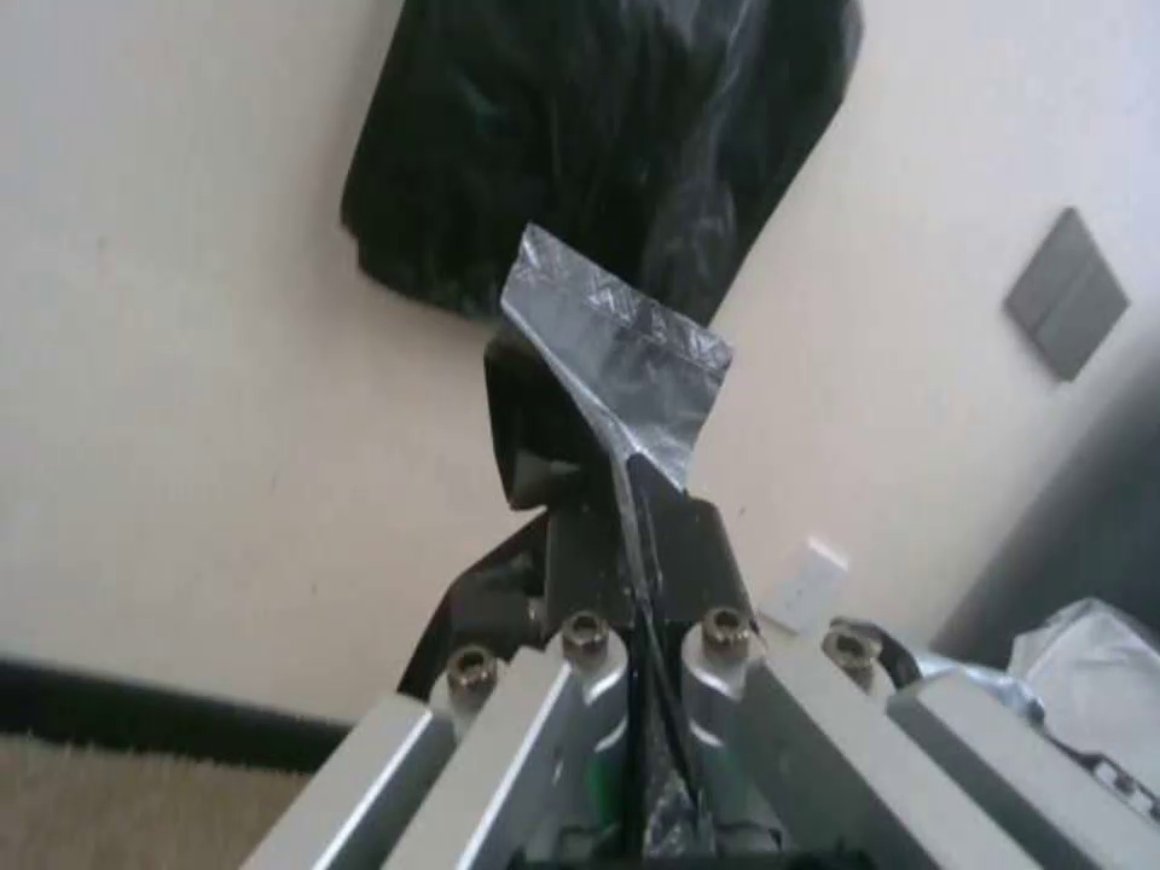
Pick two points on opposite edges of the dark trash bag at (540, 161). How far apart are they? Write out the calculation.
True size ≈ 25.2 cm
Endpoints: (353, 161), (802, 161)
Apparent size = 802 − 353 = 449 px
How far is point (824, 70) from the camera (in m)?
0.271
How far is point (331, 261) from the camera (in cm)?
39.9
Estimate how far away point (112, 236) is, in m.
0.352
